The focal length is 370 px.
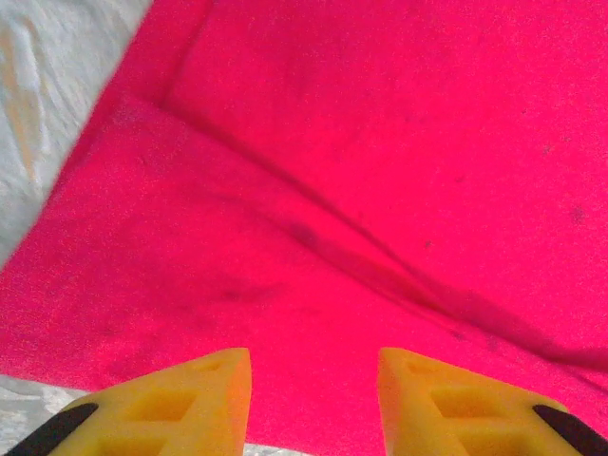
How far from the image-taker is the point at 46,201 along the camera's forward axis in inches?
5.37

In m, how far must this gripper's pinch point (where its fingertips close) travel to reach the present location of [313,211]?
0.08

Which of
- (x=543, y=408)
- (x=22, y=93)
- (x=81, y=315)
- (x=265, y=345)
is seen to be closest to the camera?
(x=543, y=408)

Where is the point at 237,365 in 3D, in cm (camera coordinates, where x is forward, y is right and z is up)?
(8.0, -1.5, -3.0)

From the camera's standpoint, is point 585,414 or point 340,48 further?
point 585,414

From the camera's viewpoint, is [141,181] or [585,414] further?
[585,414]

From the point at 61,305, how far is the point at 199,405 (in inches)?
4.44

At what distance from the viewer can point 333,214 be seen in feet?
0.54

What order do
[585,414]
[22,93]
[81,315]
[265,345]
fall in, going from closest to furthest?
[22,93], [81,315], [265,345], [585,414]

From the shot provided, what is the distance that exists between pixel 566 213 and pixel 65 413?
8.84 inches

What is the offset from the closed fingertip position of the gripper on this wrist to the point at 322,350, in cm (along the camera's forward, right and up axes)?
(8.2, 0.5, -2.2)

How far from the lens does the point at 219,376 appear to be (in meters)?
0.07

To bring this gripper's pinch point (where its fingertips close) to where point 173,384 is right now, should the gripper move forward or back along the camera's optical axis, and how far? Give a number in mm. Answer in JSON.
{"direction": "back", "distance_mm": 21}

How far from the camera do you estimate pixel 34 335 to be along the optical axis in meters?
0.15

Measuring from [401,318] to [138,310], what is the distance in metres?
0.12

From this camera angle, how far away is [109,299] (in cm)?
14.9

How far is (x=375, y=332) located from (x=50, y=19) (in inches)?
6.97

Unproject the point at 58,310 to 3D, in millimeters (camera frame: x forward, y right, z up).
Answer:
(146, -99, -32)

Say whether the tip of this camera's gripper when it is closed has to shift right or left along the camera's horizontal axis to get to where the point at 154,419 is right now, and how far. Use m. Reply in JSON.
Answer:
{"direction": "left", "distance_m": 0.030}

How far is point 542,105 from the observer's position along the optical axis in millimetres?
174

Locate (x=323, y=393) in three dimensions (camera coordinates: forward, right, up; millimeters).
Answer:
(181, 7, -80)

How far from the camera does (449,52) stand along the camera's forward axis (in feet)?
0.51

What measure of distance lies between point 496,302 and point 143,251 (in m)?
0.17

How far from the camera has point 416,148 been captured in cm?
16.4

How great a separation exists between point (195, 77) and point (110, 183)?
5.1cm

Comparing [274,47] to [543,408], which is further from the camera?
[274,47]

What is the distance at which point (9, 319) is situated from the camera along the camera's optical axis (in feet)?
0.46
